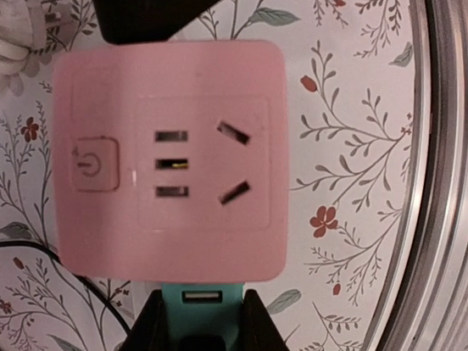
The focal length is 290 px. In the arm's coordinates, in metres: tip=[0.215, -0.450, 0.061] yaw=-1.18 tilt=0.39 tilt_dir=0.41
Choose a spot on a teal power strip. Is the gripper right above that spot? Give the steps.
Teal power strip: pixel (200, 309)
Spot straight below the gripper: (203, 304)
Error right in the picture ≈ -0.001 m
Error up in the picture ≈ 0.005 m
Picture right, in the arm's axes = (cos(yaw), sin(yaw)) = (cos(-1.18), sin(-1.18)) = (0.381, -0.925)
Picture up, in the arm's axes = (-sin(yaw), cos(yaw)) = (0.925, 0.381)
Move = error right × picture right + error up × picture up = -0.001 × (0.381, -0.925) + 0.005 × (0.925, 0.381) = (0.004, 0.003) m
Target = tip + move = (0.215, -0.450) + (0.004, 0.003) = (0.219, -0.447) m
Distance to move = √(0.004² + 0.003²) = 0.005 m
Lined up (within 0.02 m)? 0.005 < 0.02, so yes
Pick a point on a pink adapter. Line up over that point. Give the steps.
Pink adapter: pixel (169, 136)
Spot straight below the gripper: (203, 304)
Error right in the picture ≈ -0.007 m
Error up in the picture ≈ 0.058 m
Picture right, in the arm's axes = (cos(yaw), sin(yaw)) = (cos(-1.18), sin(-1.18)) = (0.381, -0.925)
Picture up, in the arm's axes = (-sin(yaw), cos(yaw)) = (0.925, 0.381)
Move = error right × picture right + error up × picture up = -0.007 × (0.381, -0.925) + 0.058 × (0.925, 0.381) = (0.051, 0.029) m
Target = tip + move = (0.215, -0.450) + (0.051, 0.029) = (0.266, -0.421) m
Distance to move = √(0.051² + 0.029²) = 0.059 m
Lined up already (within 0.02 m)? 0.059 ≥ 0.02, so no
